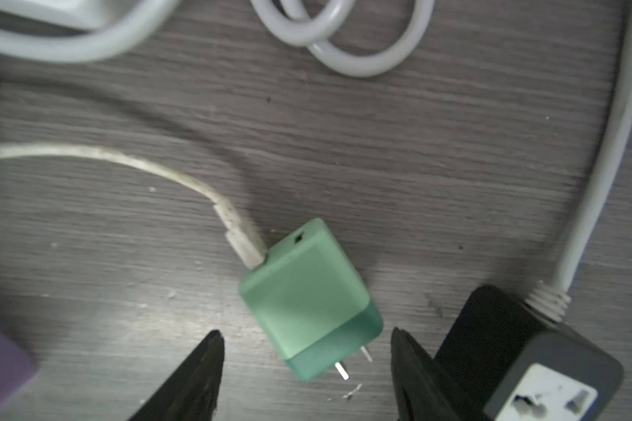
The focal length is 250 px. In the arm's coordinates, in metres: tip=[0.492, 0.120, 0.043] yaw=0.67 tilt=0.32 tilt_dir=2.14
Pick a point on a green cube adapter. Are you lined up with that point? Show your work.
Green cube adapter: at (306, 295)
Where the gripper would land: (313, 342)
Gap right in the image: about -0.003 m
Gap up in the image: about 0.017 m
Image right, in the arm's axes = (cos(yaw), sin(yaw)) = (cos(0.67), sin(0.67)) = (0.784, 0.621)
Image up, in the arm's axes = (-sin(yaw), cos(yaw)) = (-0.621, 0.784)
Move = gap right * image right + gap up * image up = -0.003 * (0.784, 0.621) + 0.017 * (-0.621, 0.784) = (-0.013, 0.011) m
New position = tip + move = (0.492, 0.120) + (-0.013, 0.011) = (0.479, 0.131) m
Distance to move = sqrt((-0.013)^2 + 0.011^2) = 0.017 m
Lined up (within 0.02 m)? 0.017 < 0.02, so yes
